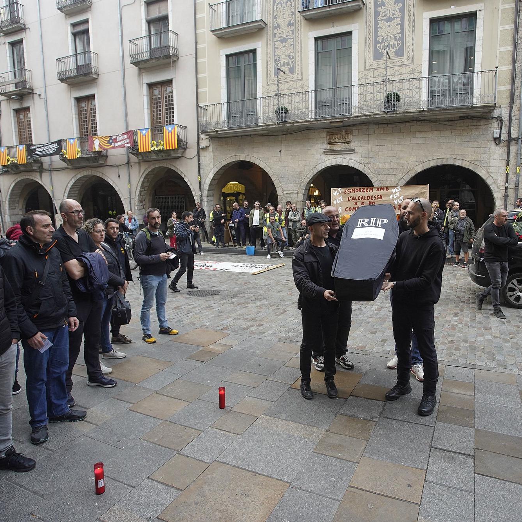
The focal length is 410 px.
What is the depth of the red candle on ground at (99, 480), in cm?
282.0
